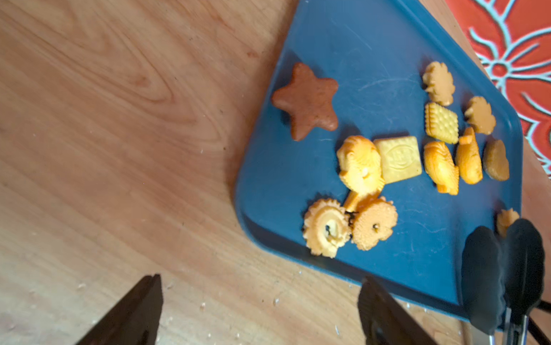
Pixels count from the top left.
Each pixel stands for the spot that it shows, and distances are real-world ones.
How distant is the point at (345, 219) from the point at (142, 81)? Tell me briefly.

About 164 mm apart.

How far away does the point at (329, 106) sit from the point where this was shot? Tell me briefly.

The camera is 176 mm from the point at (329, 106).

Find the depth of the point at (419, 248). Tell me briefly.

Maybe 247 mm.

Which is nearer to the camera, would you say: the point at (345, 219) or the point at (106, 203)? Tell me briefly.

The nearer one is the point at (106, 203).

